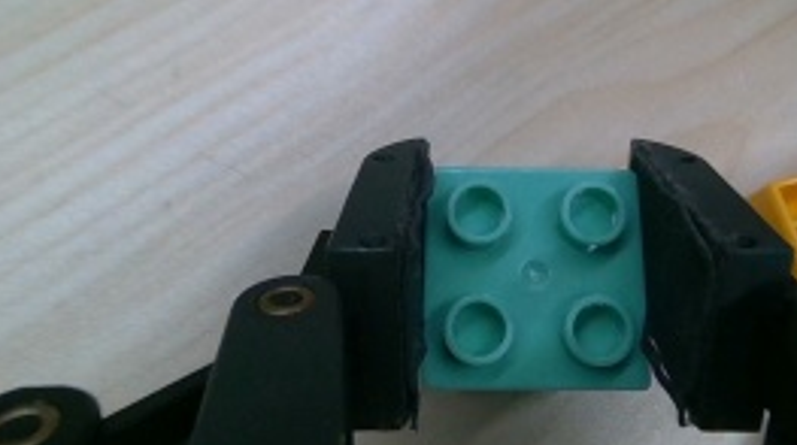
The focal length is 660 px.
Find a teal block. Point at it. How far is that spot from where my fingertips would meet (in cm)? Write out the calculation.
Where the fingertips would meet: pixel (532, 201), depth ≈ 11.2 cm
Teal block: pixel (531, 246), depth ≈ 9.0 cm
Ahead = object depth - fingertip depth = 9.0 - 11.2 = -2.2 cm
Right of the fingertips ≈ -0.2 cm
Down from the fingertips ≈ 0.5 cm
Distance = sqrt(ahead^2 + right^2 + down^2) = sqrt((-2.2)^2 + (-0.2)^2 + 0.5^2) = 2.3 cm
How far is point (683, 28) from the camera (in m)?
0.146
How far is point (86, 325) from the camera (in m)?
0.113
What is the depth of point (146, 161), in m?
0.124
